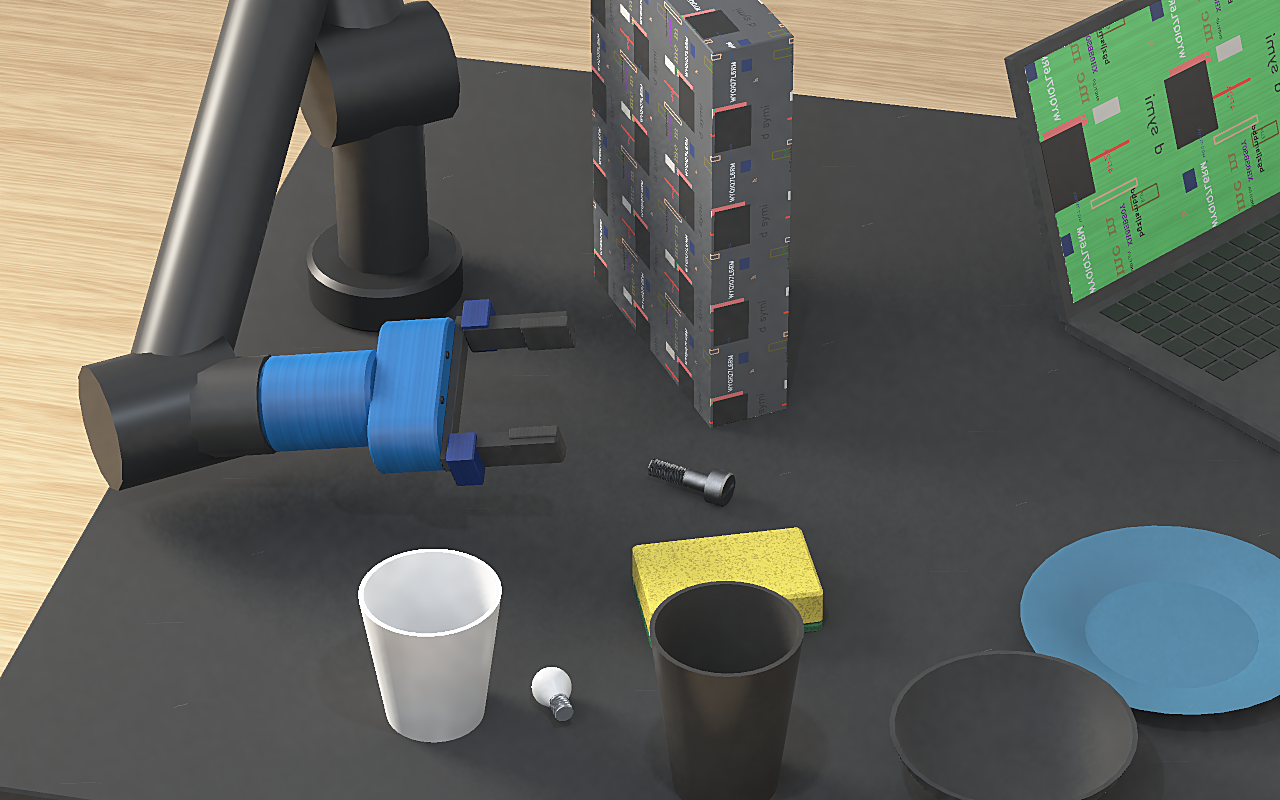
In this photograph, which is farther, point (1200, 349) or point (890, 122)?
point (890, 122)

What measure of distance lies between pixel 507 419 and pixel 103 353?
1492mm

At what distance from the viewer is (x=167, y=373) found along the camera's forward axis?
2.41 m

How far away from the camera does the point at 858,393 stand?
101.12 inches

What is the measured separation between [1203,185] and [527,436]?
592 millimetres

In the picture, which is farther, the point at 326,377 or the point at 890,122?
the point at 890,122

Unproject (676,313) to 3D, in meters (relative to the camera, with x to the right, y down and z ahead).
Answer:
(0.024, -0.057, 2.545)

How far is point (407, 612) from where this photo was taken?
2.29 meters

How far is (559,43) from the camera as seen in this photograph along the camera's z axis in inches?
176.60

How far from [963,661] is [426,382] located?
14.95 inches

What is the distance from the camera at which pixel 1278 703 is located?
2.30m

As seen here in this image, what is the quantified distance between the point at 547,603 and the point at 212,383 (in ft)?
0.83

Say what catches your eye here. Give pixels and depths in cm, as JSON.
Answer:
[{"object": "cup", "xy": [432, 639], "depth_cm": 221.5}, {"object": "box", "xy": [697, 191], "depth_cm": 245.5}]

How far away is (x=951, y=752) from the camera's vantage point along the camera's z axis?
2257 mm

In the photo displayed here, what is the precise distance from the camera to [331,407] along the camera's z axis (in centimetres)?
238.9

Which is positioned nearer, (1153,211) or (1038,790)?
(1038,790)

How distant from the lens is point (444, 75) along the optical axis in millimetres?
2550

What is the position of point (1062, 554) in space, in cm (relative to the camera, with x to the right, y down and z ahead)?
(26.3, 9.6, 239.4)
